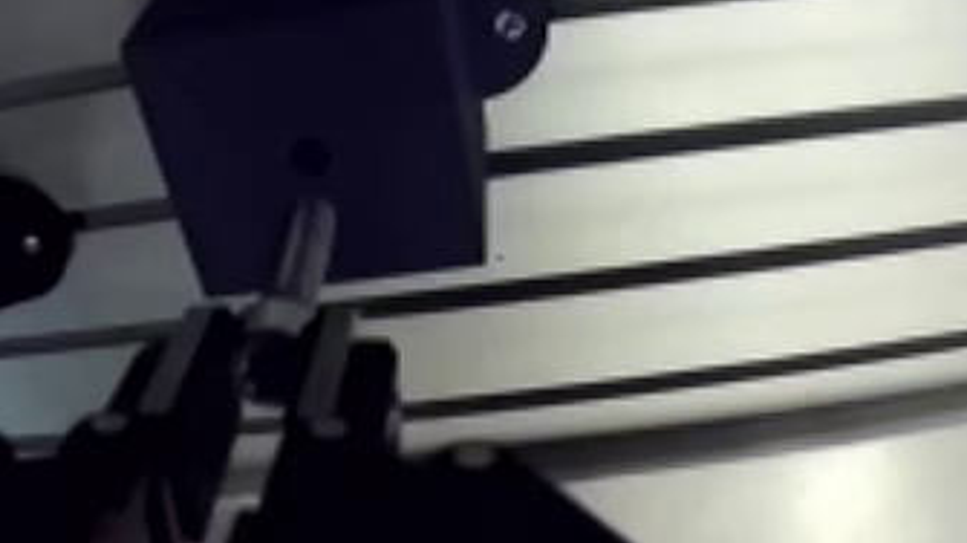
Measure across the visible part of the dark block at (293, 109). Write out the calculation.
Actual span ≈ 7.5 cm
Edges: (152, 134), (465, 79)
Span in pixels = √((465 - 152)² + (134 - 79)²) = 318 px
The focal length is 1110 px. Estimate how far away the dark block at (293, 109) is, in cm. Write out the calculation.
Depth = focal length × actual span / span in pixels = 1110 × 7.5 / 318 = 26.2 cm
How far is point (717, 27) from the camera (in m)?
0.314
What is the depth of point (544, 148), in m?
0.345
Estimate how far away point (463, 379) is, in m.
0.394
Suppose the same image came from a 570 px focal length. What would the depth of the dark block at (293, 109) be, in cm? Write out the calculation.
Depth = focal length × actual span / span in pixels = 570 × 7.5 / 318 = 13.4 cm
